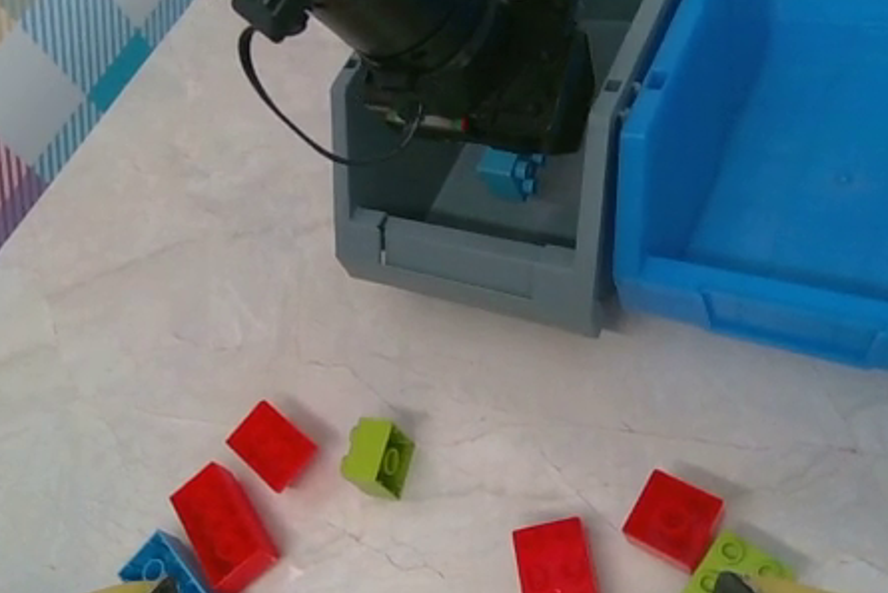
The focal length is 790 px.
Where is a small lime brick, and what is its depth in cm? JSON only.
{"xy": [378, 456], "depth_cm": 38.3}
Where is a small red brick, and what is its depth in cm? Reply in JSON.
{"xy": [675, 520], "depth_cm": 33.0}
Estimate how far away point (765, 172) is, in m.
0.42
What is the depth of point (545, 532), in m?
0.35
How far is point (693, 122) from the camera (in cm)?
37.2
